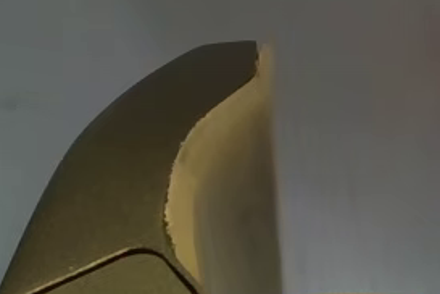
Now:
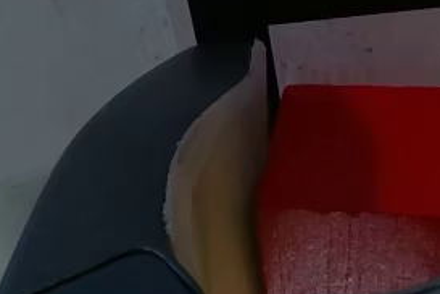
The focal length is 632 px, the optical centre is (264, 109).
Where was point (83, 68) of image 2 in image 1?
out of view
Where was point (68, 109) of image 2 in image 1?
out of view
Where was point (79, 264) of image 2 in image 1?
on the gripper
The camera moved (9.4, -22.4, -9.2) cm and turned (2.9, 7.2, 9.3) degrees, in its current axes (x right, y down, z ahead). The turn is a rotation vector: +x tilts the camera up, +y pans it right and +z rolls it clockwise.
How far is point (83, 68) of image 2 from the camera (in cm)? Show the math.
Same point in image 1: out of view, so can't triangulate
Depth by eye ≈ 16.4 cm
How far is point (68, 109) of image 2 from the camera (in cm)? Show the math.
Same point in image 1: out of view, so can't triangulate
Depth by eye ≈ 17.0 cm
